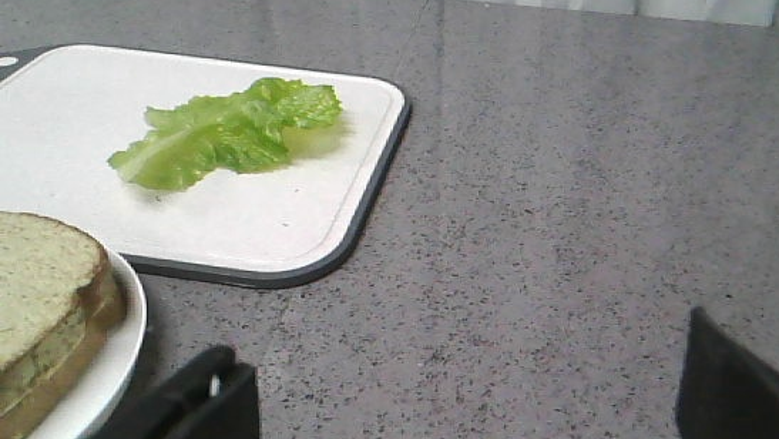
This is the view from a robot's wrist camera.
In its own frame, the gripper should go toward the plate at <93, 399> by 161 mm left and 121 mm down.
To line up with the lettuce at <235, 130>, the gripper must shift left.
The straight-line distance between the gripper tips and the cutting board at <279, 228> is 313 mm.
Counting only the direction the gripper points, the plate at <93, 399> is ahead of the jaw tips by 161 mm.
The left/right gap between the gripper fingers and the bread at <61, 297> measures 176 mm left.
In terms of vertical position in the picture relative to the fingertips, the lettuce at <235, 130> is further up.
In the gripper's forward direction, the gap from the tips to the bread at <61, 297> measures 178 mm.
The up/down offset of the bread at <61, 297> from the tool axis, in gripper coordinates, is 79 mm down.
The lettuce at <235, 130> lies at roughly 466 mm from the camera.
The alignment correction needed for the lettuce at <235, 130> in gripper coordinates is 149 mm left and 50 mm down.
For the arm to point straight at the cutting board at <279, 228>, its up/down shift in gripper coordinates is 90 mm down.
